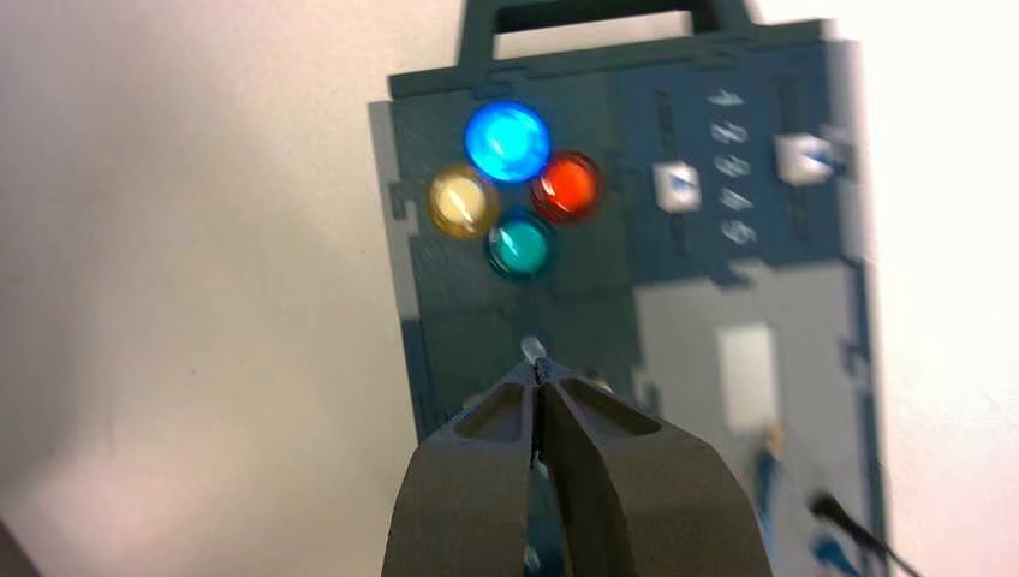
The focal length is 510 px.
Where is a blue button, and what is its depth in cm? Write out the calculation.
Location: (507, 132)
Edge pixels: (465, 142), (549, 142)
Apparent span = 549 - 465 = 84 px
Real span ≈ 3.7 cm
Distance = focal length × real span / apparent span = 510 × 3.7 / 84 = 22.5 cm
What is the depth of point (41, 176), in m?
0.32
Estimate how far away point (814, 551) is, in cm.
24.4
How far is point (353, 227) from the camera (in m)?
0.32
